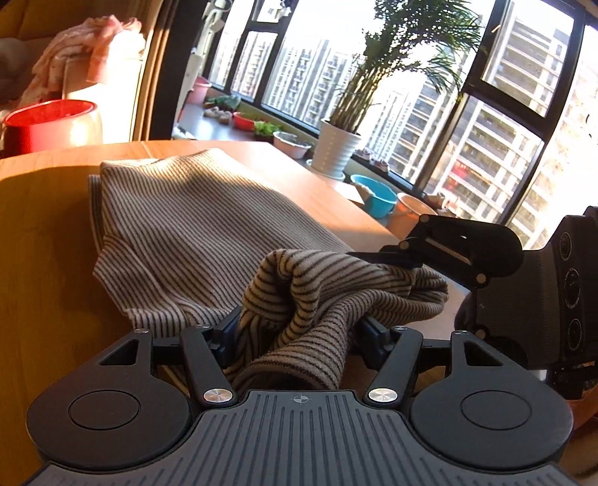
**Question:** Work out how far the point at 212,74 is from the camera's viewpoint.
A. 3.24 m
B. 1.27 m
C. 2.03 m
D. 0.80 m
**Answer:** A

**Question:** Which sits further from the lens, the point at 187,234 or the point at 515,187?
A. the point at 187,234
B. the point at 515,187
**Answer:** B

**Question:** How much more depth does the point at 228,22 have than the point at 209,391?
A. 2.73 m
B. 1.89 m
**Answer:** A

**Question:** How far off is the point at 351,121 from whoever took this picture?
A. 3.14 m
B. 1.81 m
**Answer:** B

